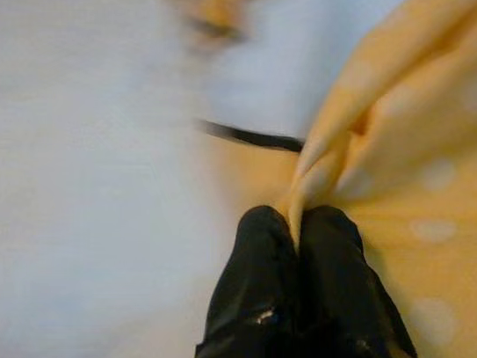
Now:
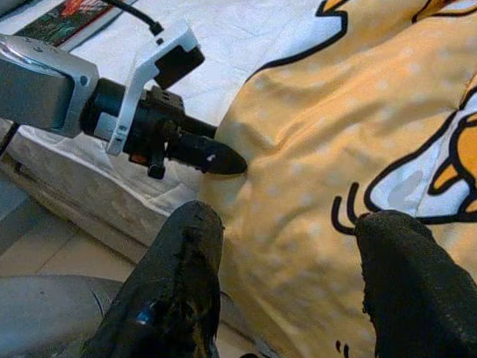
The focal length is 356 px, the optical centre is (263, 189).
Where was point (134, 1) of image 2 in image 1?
out of view
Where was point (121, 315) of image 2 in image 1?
on the gripper
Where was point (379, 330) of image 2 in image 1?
on the gripper
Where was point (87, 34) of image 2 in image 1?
out of view
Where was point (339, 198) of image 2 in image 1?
out of view
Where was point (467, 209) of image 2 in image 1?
out of view
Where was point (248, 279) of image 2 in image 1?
out of view
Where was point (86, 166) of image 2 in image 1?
out of view
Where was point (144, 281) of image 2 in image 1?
on the gripper
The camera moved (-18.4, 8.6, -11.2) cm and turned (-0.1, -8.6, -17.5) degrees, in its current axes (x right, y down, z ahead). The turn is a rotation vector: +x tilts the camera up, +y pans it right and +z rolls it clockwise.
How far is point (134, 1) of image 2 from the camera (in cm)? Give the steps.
Match in image 1: out of view, so can't triangulate
Depth by eye ≈ 67.2 cm
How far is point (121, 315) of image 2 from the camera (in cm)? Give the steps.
Match in image 1: it moves with the camera, so can't triangulate
Depth by eye ≈ 6.0 cm
